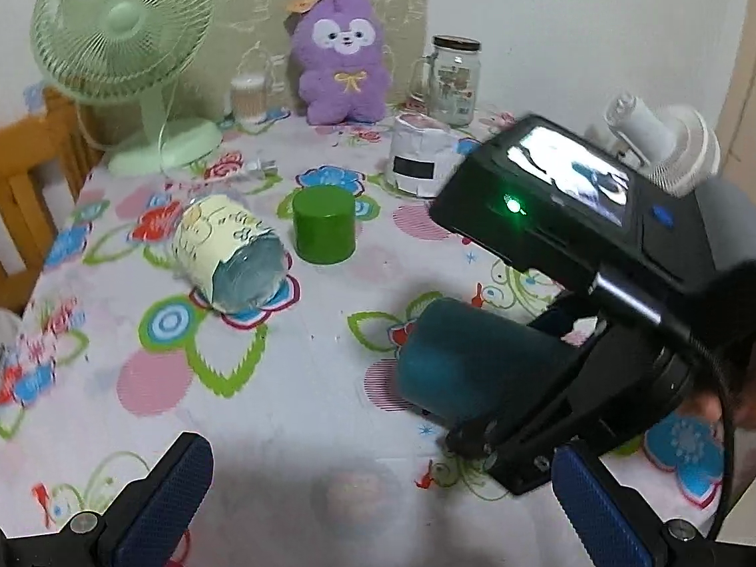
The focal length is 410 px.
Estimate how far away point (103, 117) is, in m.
0.49
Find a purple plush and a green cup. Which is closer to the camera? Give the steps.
Purple plush: pixel (336, 44), depth: about 48.7 cm
Green cup: pixel (326, 234), depth: about 30.6 cm
Compare the depths: 30.6 < 48.7
Closer to the camera: green cup
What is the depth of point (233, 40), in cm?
49.9
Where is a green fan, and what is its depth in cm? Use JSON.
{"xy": [122, 14], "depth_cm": 26.4}
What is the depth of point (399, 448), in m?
0.22
